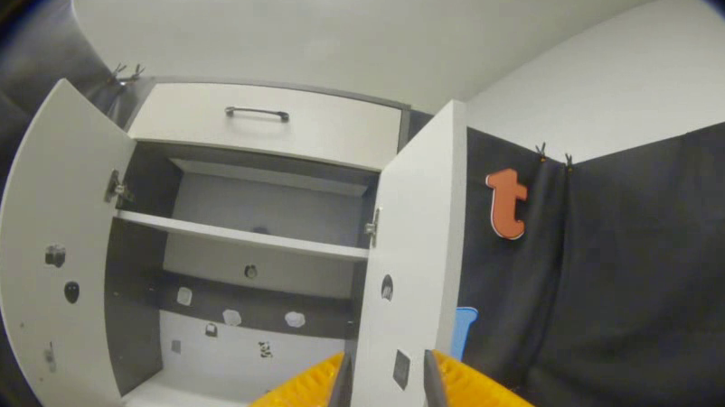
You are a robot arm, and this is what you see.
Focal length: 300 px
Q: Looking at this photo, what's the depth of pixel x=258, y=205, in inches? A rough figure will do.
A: 28
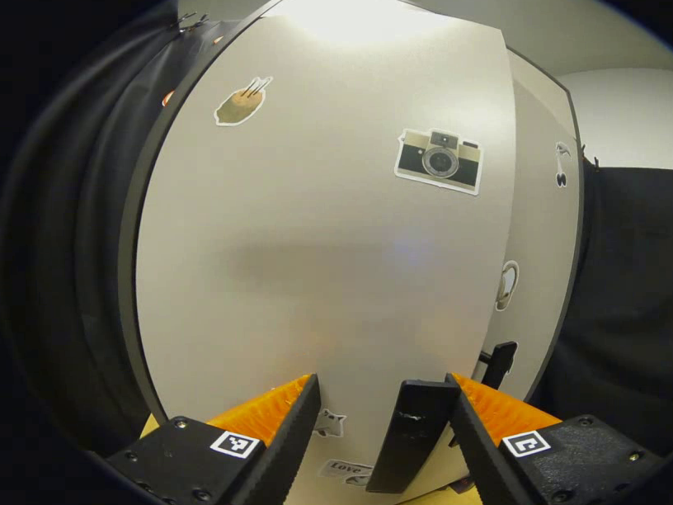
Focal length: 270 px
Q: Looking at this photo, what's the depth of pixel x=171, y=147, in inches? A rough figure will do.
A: 5
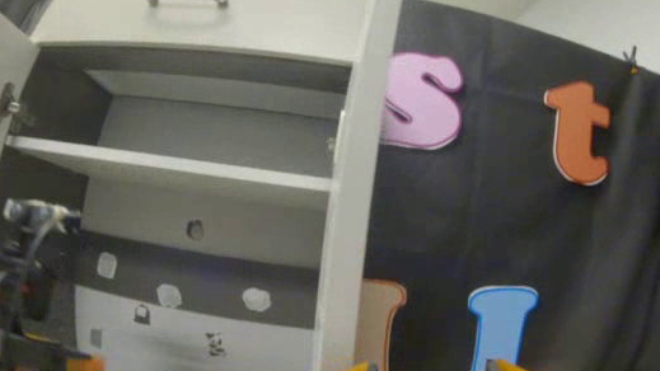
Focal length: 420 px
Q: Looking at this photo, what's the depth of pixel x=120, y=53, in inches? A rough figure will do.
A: 19
